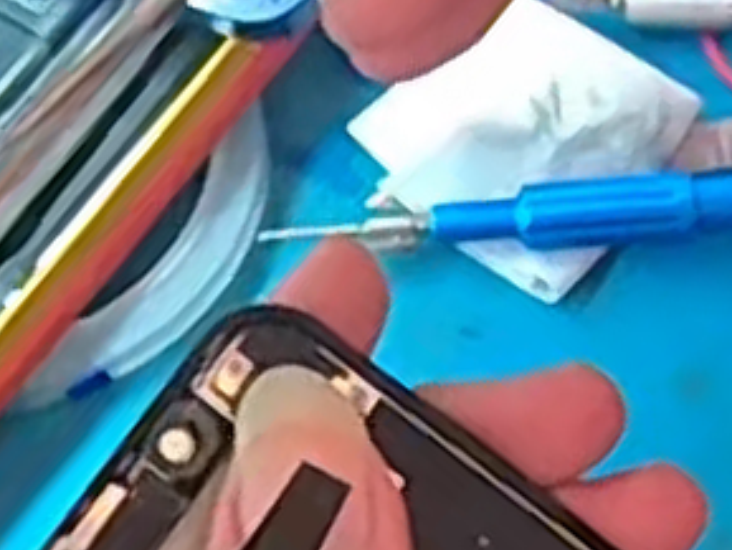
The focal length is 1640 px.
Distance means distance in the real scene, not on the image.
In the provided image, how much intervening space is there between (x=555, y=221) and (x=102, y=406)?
0.281 ft

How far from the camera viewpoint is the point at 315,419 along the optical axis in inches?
6.76

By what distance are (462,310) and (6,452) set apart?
8.3cm

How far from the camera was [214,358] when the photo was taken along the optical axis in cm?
18.5

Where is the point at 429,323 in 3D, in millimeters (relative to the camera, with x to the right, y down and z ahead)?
(11, 8, 288)

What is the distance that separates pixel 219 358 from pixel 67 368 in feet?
0.357

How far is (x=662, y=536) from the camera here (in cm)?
19.2

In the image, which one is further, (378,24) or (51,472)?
(51,472)

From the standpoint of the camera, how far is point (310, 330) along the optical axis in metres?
0.192

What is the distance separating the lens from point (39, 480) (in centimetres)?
28.7

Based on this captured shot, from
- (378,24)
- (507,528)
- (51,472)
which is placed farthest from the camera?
(51,472)

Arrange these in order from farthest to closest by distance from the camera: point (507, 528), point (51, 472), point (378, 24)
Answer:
point (51, 472) → point (507, 528) → point (378, 24)

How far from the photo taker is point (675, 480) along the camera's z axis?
0.634 ft

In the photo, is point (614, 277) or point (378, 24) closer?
point (378, 24)

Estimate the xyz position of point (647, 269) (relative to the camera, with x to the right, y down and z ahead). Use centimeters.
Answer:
(5.0, -0.1, 28.8)

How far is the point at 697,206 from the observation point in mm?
282

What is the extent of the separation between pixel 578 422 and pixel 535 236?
0.095 metres

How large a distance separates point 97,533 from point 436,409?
0.143 feet

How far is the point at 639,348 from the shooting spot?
0.934 ft

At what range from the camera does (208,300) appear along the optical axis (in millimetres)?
291

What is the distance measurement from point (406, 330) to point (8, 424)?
0.071m

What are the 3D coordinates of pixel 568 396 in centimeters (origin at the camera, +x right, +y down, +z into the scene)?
(2.4, 1.5, 19.5)
